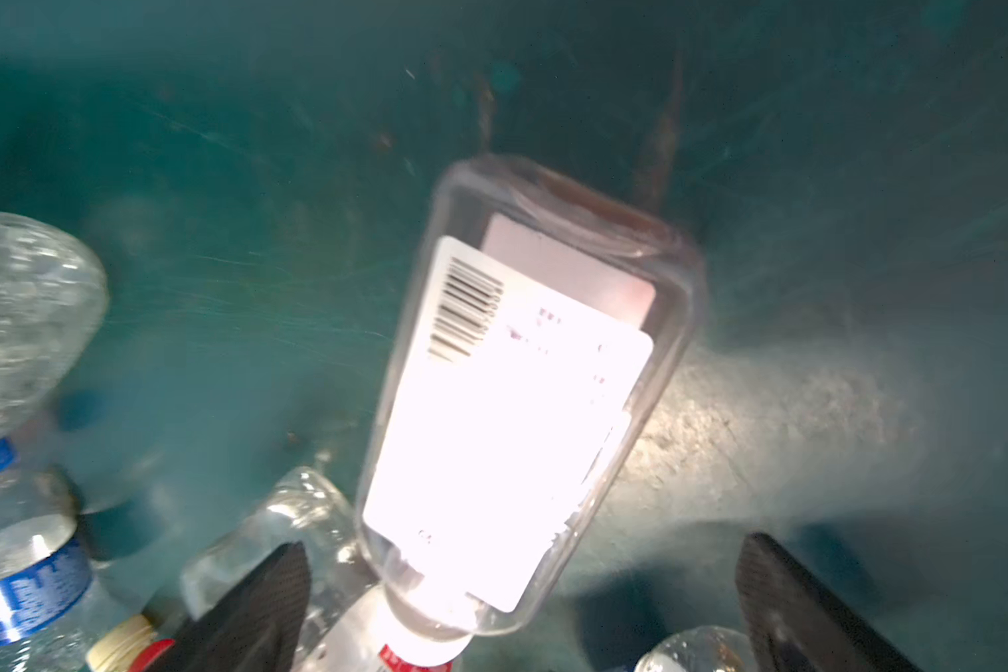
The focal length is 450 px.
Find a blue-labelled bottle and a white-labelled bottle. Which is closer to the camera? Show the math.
Blue-labelled bottle: at (2, 554), depth ≈ 26.0 cm
White-labelled bottle: at (555, 292), depth ≈ 9.7 cm
Comparison: 9.7 < 26.0
Answer: white-labelled bottle
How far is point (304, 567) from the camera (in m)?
0.098
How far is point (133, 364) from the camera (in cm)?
22.8
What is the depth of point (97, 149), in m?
0.190
